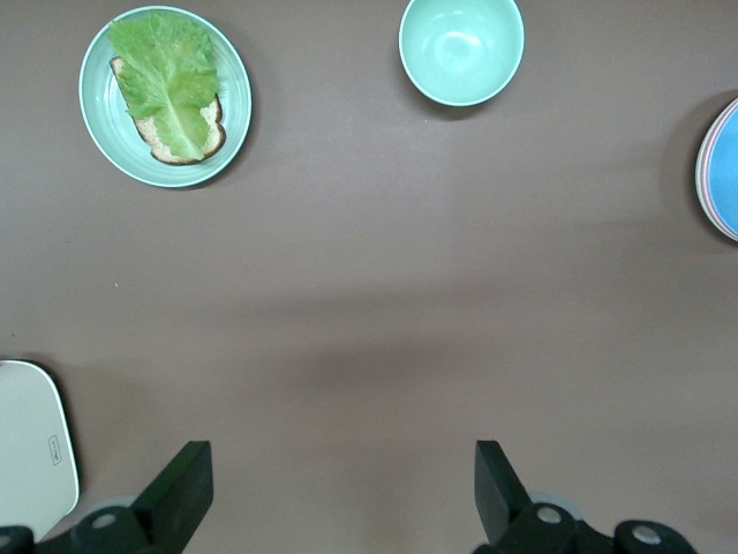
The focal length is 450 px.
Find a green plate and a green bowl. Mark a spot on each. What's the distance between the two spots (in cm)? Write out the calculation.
Green plate: at (111, 127), depth ~ 53.6 cm
Green bowl: at (459, 45), depth ~ 51.9 cm
Offset across the image ~ 42.7 cm
Depth offset = 53.6 - 51.9 = 1.7 cm
Total distance = sqrt(offset across the image**2 + depth offset**2) = sqrt(42.7**2 + 1.7**2) = 42.7 cm
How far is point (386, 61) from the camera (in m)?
0.531
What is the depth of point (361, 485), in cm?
62.6
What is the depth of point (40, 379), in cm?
58.5
